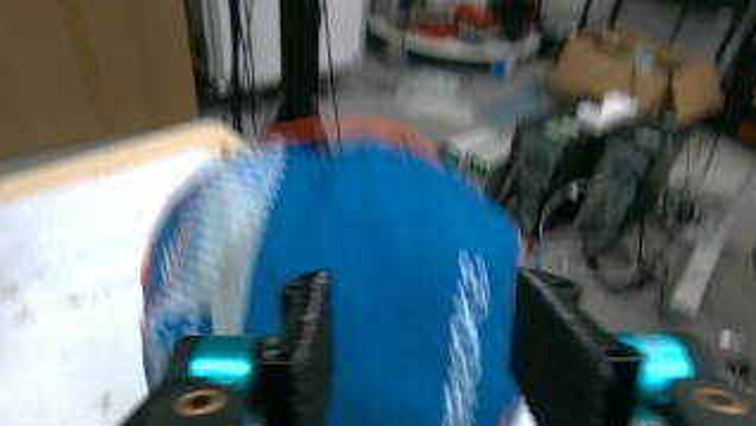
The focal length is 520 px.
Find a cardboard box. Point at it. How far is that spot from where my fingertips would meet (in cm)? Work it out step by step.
Where the fingertips would meet: at (411, 325), depth: about 11.2 cm
Cardboard box: at (609, 60), depth: about 216.8 cm
Ahead = object depth - fingertip depth = 216.8 - 11.2 = 205.6 cm
Right of the fingertips: about 100.8 cm
Down from the fingertips: about -96.5 cm
Distance = sqrt(ahead^2 + right^2 + down^2) = sqrt(205.6^2 + 100.8^2 + (-96.5)^2) = 248.5 cm
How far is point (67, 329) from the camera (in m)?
0.427
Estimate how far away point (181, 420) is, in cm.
6.3
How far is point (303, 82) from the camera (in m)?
1.410
